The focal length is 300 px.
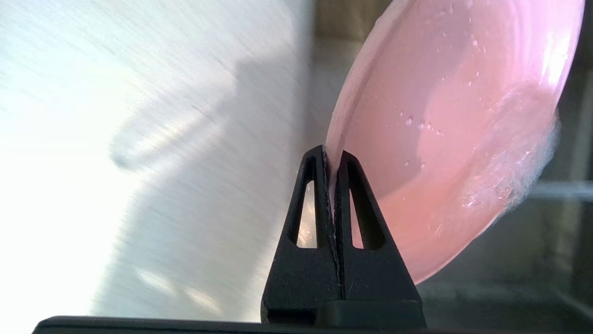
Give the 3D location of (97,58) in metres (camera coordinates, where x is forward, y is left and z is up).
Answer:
(0.208, 0.139, 0.078)

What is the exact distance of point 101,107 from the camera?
0.693ft

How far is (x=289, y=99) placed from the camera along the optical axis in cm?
23.2

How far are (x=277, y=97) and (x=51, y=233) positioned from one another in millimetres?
191

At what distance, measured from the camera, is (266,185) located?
235 mm

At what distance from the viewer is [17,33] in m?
0.199

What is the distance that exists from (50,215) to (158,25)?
0.155 meters

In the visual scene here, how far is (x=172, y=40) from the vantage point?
21.5 centimetres

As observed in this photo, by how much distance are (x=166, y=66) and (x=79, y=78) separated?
58 millimetres

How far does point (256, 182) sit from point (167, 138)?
0.073 metres

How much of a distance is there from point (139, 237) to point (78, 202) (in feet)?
0.159

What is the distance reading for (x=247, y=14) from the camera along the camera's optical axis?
8.71 inches

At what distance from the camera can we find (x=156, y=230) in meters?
0.226

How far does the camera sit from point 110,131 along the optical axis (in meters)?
0.213

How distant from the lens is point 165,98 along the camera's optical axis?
21.8 cm

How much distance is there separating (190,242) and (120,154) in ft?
0.269

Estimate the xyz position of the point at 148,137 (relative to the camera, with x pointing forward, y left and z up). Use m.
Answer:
(0.218, 0.108, 0.025)

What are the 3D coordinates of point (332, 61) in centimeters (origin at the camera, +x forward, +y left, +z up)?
(23.5, -2.7, 8.5)
